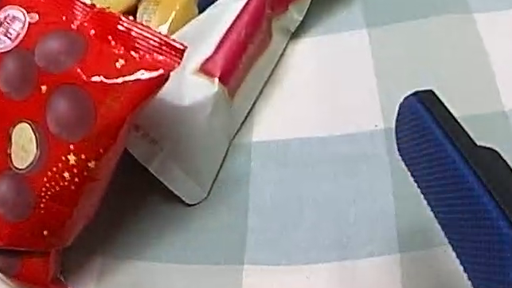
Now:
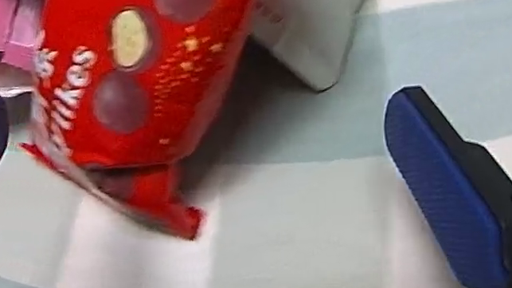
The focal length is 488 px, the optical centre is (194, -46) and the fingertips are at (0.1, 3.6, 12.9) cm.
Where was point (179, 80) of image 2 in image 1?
[60, 186]
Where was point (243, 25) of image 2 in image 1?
[114, 150]
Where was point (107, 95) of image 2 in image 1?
[1, 188]
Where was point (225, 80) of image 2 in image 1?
[99, 191]
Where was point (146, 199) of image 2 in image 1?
[31, 278]
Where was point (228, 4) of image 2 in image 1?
[103, 131]
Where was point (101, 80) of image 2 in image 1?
out of view
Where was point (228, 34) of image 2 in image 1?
[101, 155]
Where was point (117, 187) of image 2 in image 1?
[6, 264]
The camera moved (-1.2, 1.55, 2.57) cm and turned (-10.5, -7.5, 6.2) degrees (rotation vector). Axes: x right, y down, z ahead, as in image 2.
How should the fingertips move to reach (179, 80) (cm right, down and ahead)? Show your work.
Match in image 1: (60, 186)
Lens distortion: too large to triangulate
Depth by eye: about 12.2 cm
Right of the camera = (x - centre x) * depth / focal length = (179 - 194) * 12.2 / 488 = -0.4 cm
Down from the camera = (y - centre y) * depth / focal length = (80 - (-46)) * 12.2 / 488 = 3.1 cm
Offset = (right, down, depth) - fingertips = (-0.4, 3.1, 12.2) - (0.1, 3.6, 12.9) = (-0.5, -0.5, -0.7) cm
Is that point where the fingertips would close? yes
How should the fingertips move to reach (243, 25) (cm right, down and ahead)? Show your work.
Match in image 1: (114, 150)
Lens distortion: too large to triangulate
Depth by eye: about 12.3 cm
Right of the camera = (x - centre x) * depth / focal length = (243 - 194) * 12.3 / 488 = 1.2 cm
Down from the camera = (y - centre y) * depth / focal length = (25 - (-46)) * 12.3 / 488 = 1.8 cm
Offset = (right, down, depth) - fingertips = (1.2, 1.8, 12.3) - (0.1, 3.6, 12.9) = (1.1, -1.8, -0.6) cm
Is that point where the fingertips would close? no
